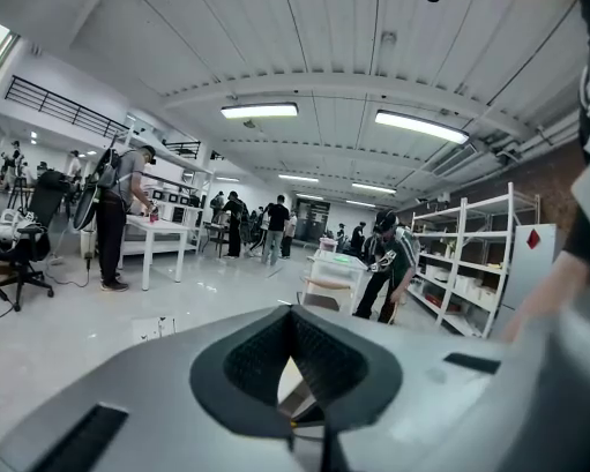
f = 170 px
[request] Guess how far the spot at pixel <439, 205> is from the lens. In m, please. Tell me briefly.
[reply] Roughly 3.07 m from the viewpoint.
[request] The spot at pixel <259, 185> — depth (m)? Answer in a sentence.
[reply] The camera is 4.82 m from the spot at pixel <259, 185>.
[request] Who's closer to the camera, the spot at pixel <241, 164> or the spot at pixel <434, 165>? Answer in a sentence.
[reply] The closer one is the spot at pixel <434, 165>.
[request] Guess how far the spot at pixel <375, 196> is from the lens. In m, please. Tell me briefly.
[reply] Close to 4.56 m.
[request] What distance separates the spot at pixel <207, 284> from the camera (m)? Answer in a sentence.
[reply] The spot at pixel <207, 284> sits about 2.28 m away.
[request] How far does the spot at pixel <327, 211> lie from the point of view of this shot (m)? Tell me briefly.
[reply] About 4.87 m.
